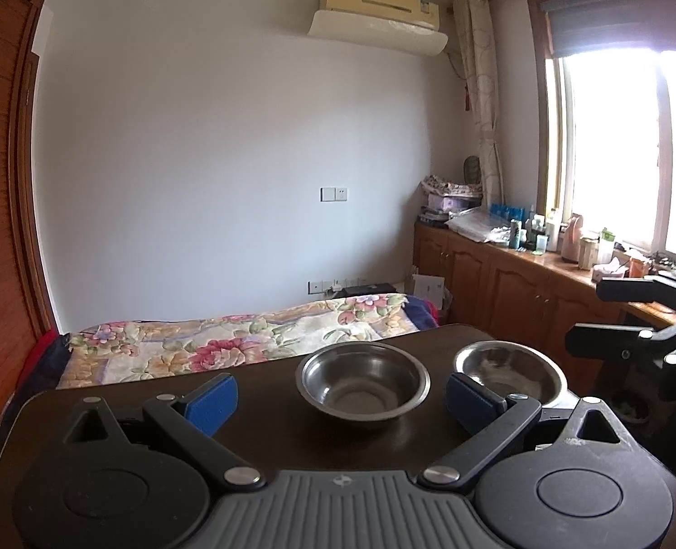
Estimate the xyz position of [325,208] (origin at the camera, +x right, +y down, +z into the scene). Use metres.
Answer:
(-0.079, -0.401, 2.015)

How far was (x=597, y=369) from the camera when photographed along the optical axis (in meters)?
0.96

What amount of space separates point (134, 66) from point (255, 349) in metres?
1.76

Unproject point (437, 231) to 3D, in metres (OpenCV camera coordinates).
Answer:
(0.606, -0.267, 1.982)

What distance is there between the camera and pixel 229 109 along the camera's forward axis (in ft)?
5.49

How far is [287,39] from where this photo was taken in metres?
1.62

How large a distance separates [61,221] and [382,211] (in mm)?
2059

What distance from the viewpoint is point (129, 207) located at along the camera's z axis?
1.64 metres

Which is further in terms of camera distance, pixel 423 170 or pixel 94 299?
pixel 423 170

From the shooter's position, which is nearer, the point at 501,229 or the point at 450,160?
the point at 501,229

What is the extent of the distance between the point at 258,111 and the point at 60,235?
56.20 inches

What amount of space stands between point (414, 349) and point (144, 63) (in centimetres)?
206.4

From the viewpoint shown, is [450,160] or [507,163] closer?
[507,163]

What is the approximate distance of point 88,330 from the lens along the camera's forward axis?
1018mm

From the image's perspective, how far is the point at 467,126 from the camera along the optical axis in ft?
6.92

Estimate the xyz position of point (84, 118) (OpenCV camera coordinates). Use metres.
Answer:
(-1.478, -0.945, 1.381)

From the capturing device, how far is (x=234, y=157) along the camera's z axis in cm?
176.4

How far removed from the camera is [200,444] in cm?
6.7

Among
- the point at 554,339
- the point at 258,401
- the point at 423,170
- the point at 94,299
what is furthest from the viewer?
the point at 423,170

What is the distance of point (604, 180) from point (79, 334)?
97.75 inches

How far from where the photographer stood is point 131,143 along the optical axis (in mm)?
1542

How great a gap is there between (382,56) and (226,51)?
960mm

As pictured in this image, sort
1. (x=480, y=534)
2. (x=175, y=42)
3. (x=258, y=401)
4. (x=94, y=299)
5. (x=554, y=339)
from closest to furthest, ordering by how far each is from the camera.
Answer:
(x=480, y=534) < (x=258, y=401) < (x=554, y=339) < (x=175, y=42) < (x=94, y=299)
